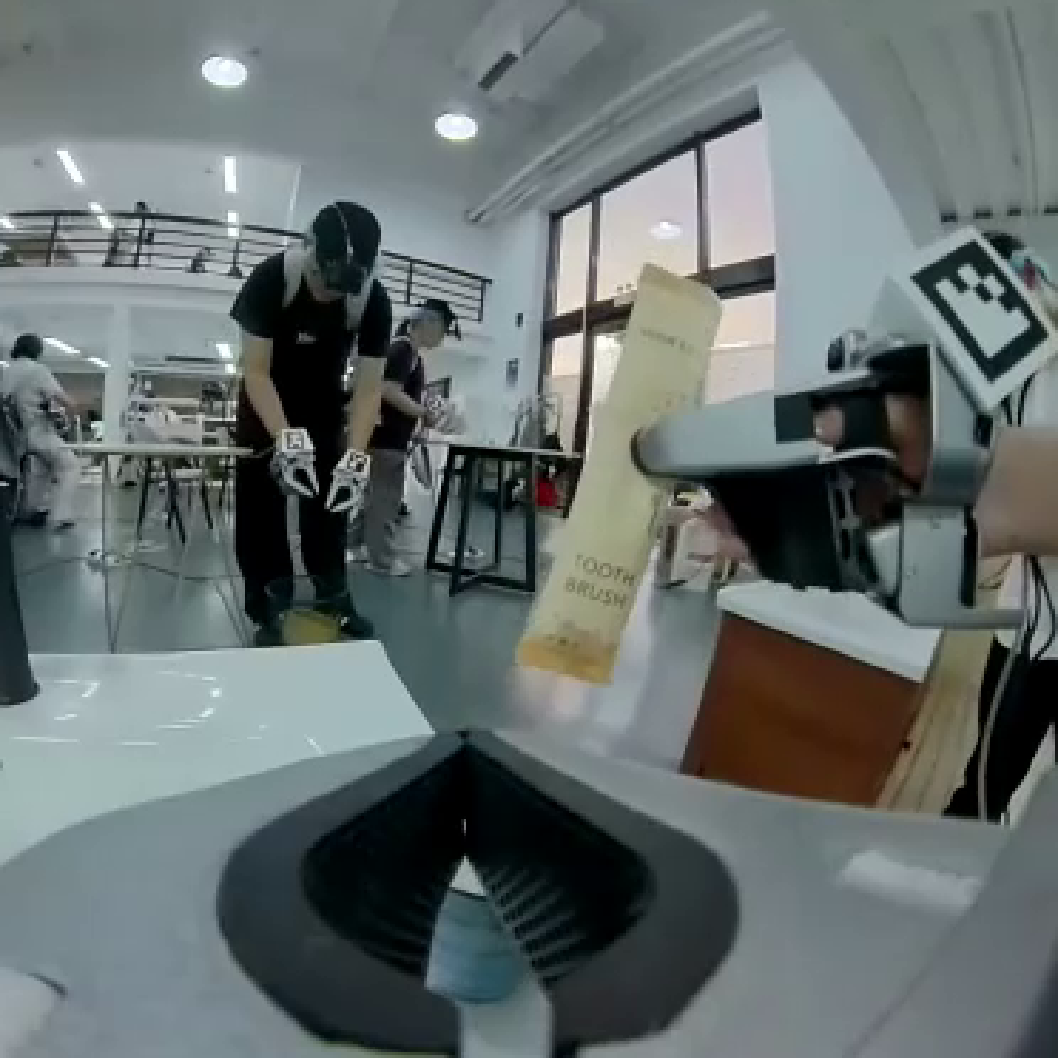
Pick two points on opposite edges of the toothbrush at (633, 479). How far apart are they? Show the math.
Real span ≈ 4.0 cm
Endpoints: (585, 464), (666, 490)
Apparent span = √((666 − 585)² + (490 − 464)²) = 85 px
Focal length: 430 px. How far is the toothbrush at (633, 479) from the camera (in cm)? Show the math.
Depth = focal length × real span ÷ apparent span = 430 × 4.0 ÷ 85 = 20.2 cm
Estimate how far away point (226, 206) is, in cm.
471.9
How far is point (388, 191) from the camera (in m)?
5.22
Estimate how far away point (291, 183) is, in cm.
485.1
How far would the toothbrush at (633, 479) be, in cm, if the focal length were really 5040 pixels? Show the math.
Depth = focal length × real span ÷ apparent span = 5040 × 4.0 ÷ 85 = 237.2 cm
